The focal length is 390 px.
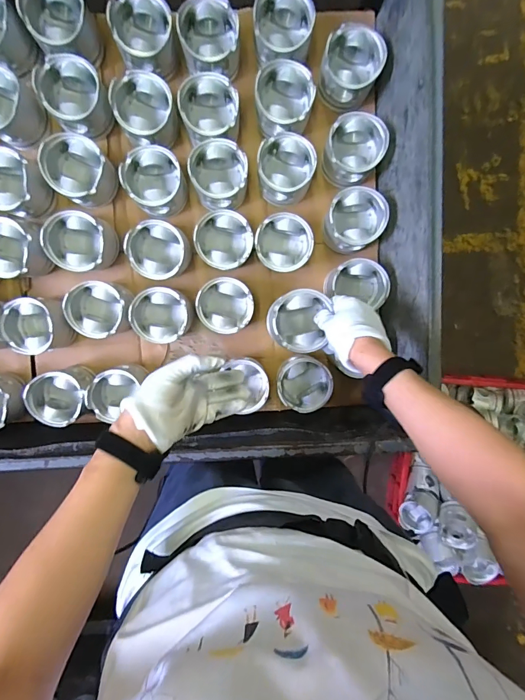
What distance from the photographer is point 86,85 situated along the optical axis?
60.6 cm

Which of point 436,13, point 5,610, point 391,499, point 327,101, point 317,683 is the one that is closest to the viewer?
point 317,683

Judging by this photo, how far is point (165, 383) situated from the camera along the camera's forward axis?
426 millimetres

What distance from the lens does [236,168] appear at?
65.9 cm

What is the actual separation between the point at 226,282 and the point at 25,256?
12.33 inches

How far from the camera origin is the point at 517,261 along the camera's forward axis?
4.028ft

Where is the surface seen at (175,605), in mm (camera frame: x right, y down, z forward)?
(-69, 203, 308)

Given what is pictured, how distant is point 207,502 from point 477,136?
129.4 centimetres

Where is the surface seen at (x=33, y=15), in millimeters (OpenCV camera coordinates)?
(-344, -503, 583)

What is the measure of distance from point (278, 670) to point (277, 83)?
74.1cm

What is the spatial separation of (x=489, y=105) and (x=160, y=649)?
1.505 meters

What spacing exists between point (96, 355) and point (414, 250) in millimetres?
576

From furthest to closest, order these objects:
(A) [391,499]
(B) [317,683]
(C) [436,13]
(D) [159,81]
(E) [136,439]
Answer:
1. (A) [391,499]
2. (D) [159,81]
3. (C) [436,13]
4. (E) [136,439]
5. (B) [317,683]

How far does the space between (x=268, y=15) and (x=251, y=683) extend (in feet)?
2.720

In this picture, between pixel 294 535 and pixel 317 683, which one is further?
pixel 294 535

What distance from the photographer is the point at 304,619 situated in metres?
0.228

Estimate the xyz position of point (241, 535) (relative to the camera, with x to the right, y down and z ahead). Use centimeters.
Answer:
(-1.9, 17.1, 35.7)

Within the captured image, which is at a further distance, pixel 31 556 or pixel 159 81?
pixel 159 81

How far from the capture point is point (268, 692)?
181 mm

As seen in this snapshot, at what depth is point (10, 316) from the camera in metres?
0.637

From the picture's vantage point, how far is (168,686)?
194 mm

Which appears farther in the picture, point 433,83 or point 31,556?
point 433,83

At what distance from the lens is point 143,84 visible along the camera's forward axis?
606 millimetres
